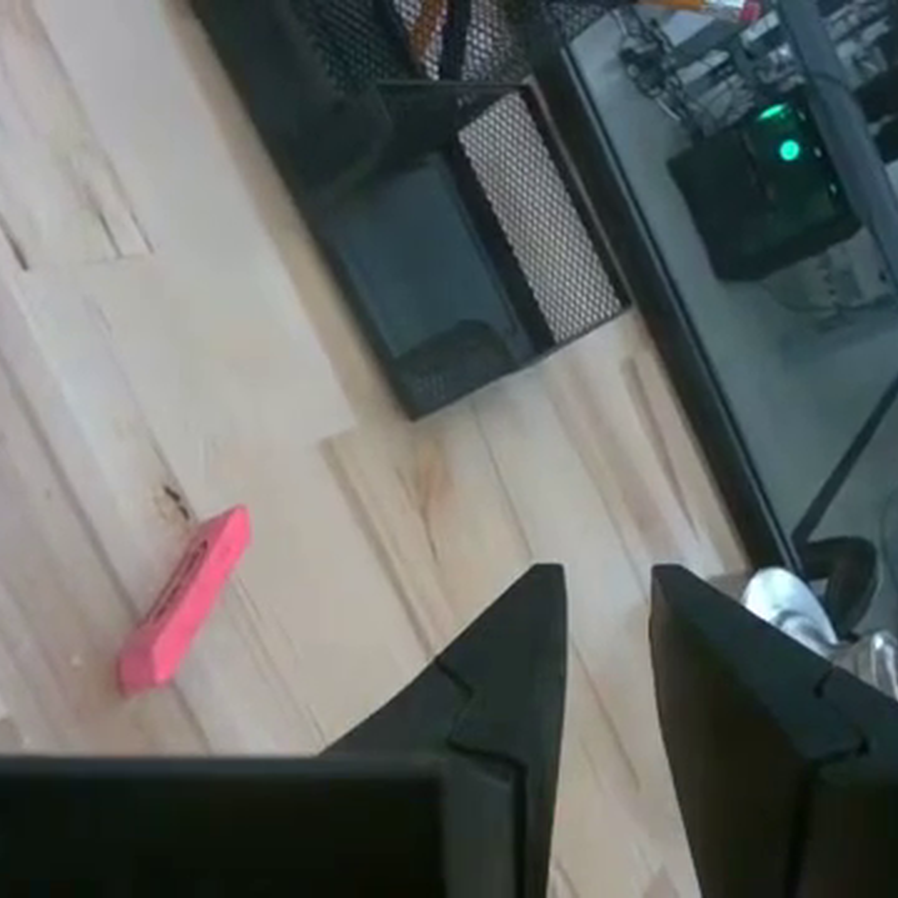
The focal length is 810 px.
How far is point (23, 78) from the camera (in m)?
0.22
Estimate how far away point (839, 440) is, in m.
3.22
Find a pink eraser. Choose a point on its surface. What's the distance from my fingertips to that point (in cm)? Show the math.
Where the fingertips would meet: pixel (610, 590), depth ≈ 10.9 cm
Pink eraser: pixel (155, 649), depth ≈ 18.5 cm
Ahead = object depth - fingertip depth = 18.5 - 10.9 = 7.6 cm
Right of the fingertips ≈ -9.7 cm
Down from the fingertips ≈ 2.7 cm
Total distance = √(ahead² + right² + down²) = √(7.6² + (-9.7)² + 2.7²) = 12.6 cm
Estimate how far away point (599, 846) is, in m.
0.30
